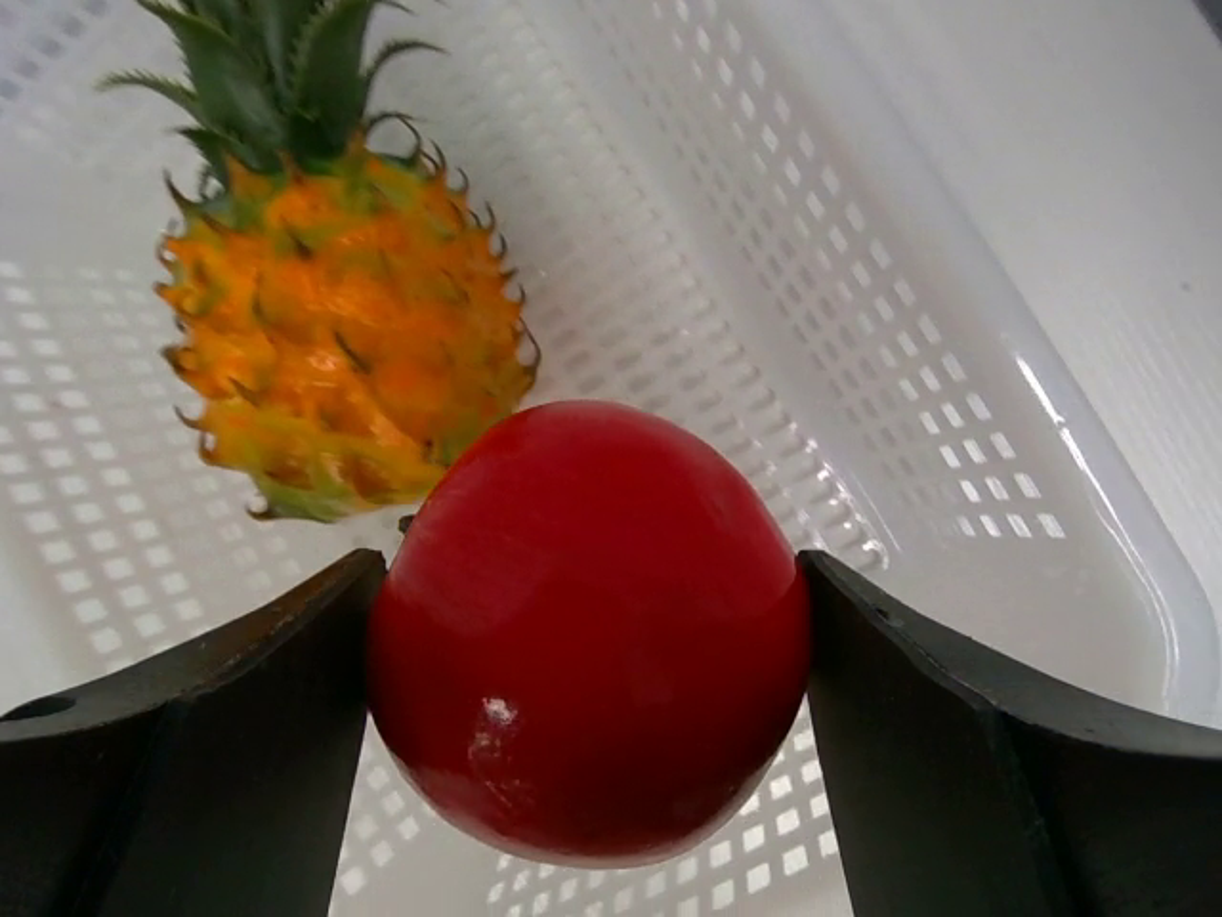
Operator: In the frame, which way do you look from the pineapple to find the glossy red fruit @ (573, 669): down or up?
Robot: Down
Operator: Does the glossy red fruit @ (573, 669) measure narrower than 3.2 cm? Answer yes or no.
Robot: No
Operator: Would a person carrying the glossy red fruit @ (573, 669) over to the pineapple have to move it toward the right or the left side of the photo?
Robot: Left
Operator: The glossy red fruit @ (573, 669) is the goal; which way does the pineapple move relative to the camera: farther or closer?
Robot: Closer
